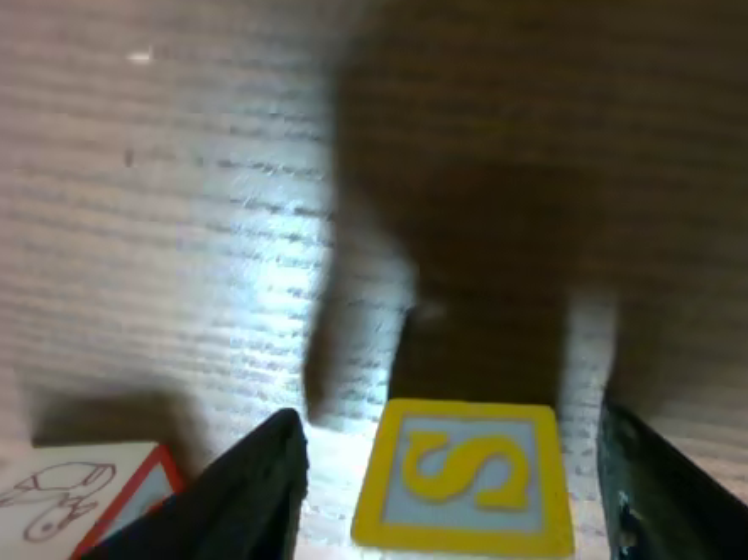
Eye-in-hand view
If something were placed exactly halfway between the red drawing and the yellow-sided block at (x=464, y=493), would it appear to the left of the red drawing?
No
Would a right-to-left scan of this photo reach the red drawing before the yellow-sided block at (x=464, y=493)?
No
